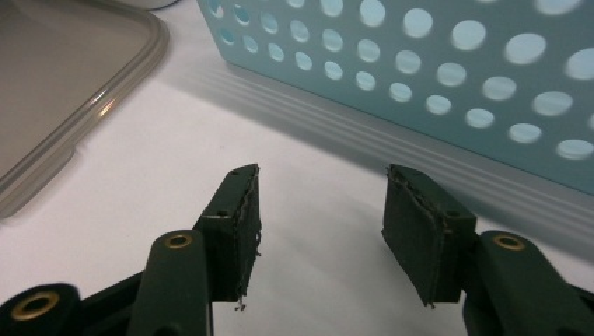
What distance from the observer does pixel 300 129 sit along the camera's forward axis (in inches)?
5.71

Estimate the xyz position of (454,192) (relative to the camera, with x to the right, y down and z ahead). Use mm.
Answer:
(63, 10, 121)

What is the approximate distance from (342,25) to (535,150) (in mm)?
83

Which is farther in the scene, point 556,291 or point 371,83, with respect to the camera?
point 371,83

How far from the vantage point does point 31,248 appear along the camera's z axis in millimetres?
128

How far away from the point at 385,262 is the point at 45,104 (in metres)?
0.20

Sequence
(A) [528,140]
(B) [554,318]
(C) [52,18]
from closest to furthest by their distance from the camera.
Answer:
(B) [554,318] < (A) [528,140] < (C) [52,18]

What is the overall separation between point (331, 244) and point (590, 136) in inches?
3.53

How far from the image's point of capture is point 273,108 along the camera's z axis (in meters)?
0.15

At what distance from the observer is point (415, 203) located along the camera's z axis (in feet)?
0.25

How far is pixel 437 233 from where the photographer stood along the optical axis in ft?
0.23

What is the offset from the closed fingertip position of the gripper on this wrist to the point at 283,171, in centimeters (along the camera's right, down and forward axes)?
(-1.4, -0.5, 2.2)

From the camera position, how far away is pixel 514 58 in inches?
3.41

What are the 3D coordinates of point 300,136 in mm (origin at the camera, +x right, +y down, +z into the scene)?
(2, -15, 143)

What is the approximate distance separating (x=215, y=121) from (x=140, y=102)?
0.05m

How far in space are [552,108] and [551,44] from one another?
0.91 inches

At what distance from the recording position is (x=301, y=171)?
5.25 inches

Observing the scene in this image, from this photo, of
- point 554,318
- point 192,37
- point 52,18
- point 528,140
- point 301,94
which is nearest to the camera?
point 554,318

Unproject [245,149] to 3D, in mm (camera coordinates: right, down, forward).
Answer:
(-24, -9, 143)

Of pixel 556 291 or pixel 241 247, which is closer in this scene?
pixel 556 291

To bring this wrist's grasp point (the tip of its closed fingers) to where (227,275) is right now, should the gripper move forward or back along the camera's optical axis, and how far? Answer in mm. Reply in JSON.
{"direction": "back", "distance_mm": 41}

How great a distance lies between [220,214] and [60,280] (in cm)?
9.5

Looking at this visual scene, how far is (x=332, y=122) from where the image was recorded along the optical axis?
145mm

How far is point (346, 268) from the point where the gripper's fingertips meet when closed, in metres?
0.03

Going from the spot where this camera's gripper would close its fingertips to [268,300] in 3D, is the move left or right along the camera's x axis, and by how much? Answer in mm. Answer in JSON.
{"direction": "left", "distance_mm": 19}

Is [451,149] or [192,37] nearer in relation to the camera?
[451,149]

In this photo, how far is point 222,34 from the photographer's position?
153 mm
